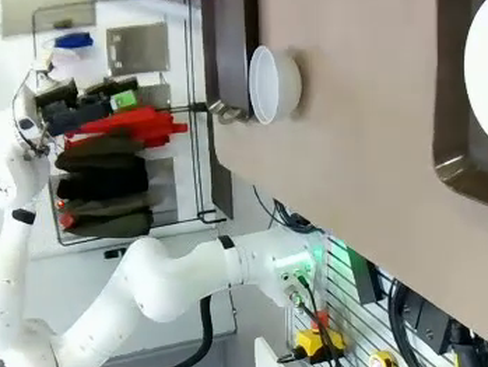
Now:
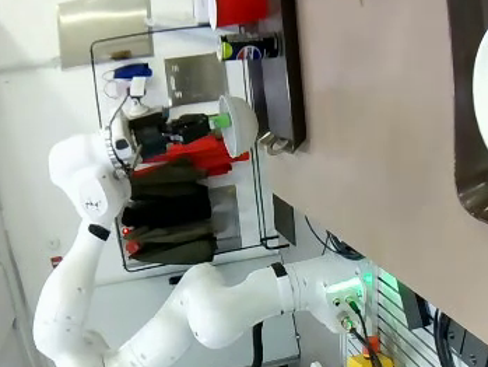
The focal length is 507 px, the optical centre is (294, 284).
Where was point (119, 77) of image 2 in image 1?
[59, 47]
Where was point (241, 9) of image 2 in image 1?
out of view
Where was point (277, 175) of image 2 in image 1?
[225, 146]
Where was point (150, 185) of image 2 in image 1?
[86, 157]
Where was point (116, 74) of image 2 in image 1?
[57, 44]
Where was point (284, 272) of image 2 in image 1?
[232, 244]
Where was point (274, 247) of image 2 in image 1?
[211, 221]
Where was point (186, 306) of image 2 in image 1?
[131, 280]
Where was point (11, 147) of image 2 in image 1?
out of view
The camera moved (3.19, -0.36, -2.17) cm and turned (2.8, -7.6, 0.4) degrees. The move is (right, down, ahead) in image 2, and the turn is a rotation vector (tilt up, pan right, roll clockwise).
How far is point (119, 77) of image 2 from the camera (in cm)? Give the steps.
Match in image 1: (59, 47)
Lens distortion: too large to triangulate
Depth ≈ 342.1 cm
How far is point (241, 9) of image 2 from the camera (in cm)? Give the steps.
Match in image 1: out of view, so can't triangulate
Depth ≈ 87.5 cm
